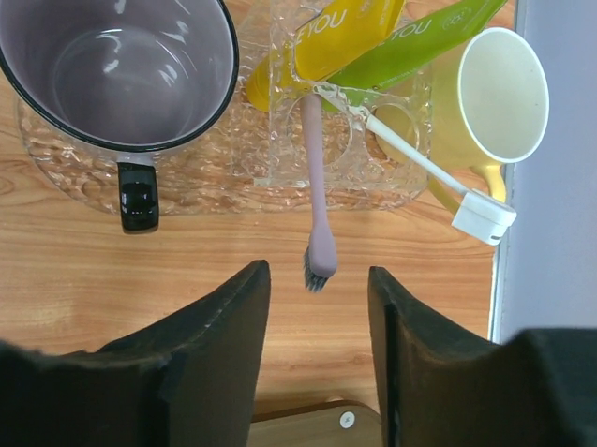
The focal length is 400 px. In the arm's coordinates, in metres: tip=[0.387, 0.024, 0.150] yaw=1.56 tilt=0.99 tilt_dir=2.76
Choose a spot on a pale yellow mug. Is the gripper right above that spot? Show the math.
Pale yellow mug: pixel (493, 94)
Going straight down, the gripper lands at: (317, 271)
Offset right in the picture ~ 0.166 m
Offset up in the picture ~ 0.110 m
Picture right, in the arm's axes = (cos(yaw), sin(yaw)) = (cos(1.56), sin(1.56)) = (0.011, 1.000)
Picture up, in the arm's axes = (-sin(yaw), cos(yaw)) = (-1.000, 0.011)
Move = offset right * picture right + offset up * picture up = 0.166 * (0.011, 1.000) + 0.110 * (-1.000, 0.011) = (-0.108, 0.167) m
New position = tip + move = (0.387, 0.024) + (-0.108, 0.167) = (0.279, 0.191) m
Distance to move = sqrt((-0.108)**2 + 0.167**2) = 0.199 m
Lined up (within 0.02 m)? 0.199 >= 0.02, so no
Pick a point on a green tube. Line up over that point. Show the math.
Green tube: pixel (427, 37)
Going straight down, the gripper lands at: (317, 271)
Offset right in the picture ~ 0.062 m
Offset up in the picture ~ 0.104 m
Picture right, in the arm's axes = (cos(yaw), sin(yaw)) = (cos(1.56), sin(1.56)) = (0.011, 1.000)
Picture up, in the arm's axes = (-sin(yaw), cos(yaw)) = (-1.000, 0.011)
Move = offset right * picture right + offset up * picture up = 0.062 * (0.011, 1.000) + 0.104 * (-1.000, 0.011) = (-0.103, 0.063) m
New position = tip + move = (0.387, 0.024) + (-0.103, 0.063) = (0.284, 0.087) m
Distance to move = sqrt((-0.103)**2 + 0.063**2) = 0.121 m
Already lined up (within 0.02 m)? 0.121 >= 0.02, so no
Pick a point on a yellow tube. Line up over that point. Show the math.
Yellow tube: pixel (343, 28)
Going straight down, the gripper lands at: (317, 271)
Offset right in the picture ~ 0.019 m
Offset up in the picture ~ 0.100 m
Picture right, in the arm's axes = (cos(yaw), sin(yaw)) = (cos(1.56), sin(1.56)) = (0.011, 1.000)
Picture up, in the arm's axes = (-sin(yaw), cos(yaw)) = (-1.000, 0.011)
Move = offset right * picture right + offset up * picture up = 0.019 * (0.011, 1.000) + 0.100 * (-1.000, 0.011) = (-0.100, 0.020) m
New position = tip + move = (0.387, 0.024) + (-0.100, 0.020) = (0.287, 0.044) m
Distance to move = sqrt((-0.100)**2 + 0.020**2) = 0.102 m
Already lined up (within 0.02 m)? 0.102 >= 0.02, so no
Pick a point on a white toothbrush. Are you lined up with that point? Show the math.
White toothbrush: pixel (427, 169)
Going straight down, the gripper lands at: (317, 271)
Offset right in the picture ~ 0.087 m
Offset up in the picture ~ 0.049 m
Picture right, in the arm's axes = (cos(yaw), sin(yaw)) = (cos(1.56), sin(1.56)) = (0.011, 1.000)
Picture up, in the arm's axes = (-sin(yaw), cos(yaw)) = (-1.000, 0.011)
Move = offset right * picture right + offset up * picture up = 0.087 * (0.011, 1.000) + 0.049 * (-1.000, 0.011) = (-0.048, 0.088) m
New position = tip + move = (0.387, 0.024) + (-0.048, 0.088) = (0.339, 0.112) m
Distance to move = sqrt((-0.048)**2 + 0.088**2) = 0.100 m
Lined up (within 0.02 m)? 0.100 >= 0.02, so no
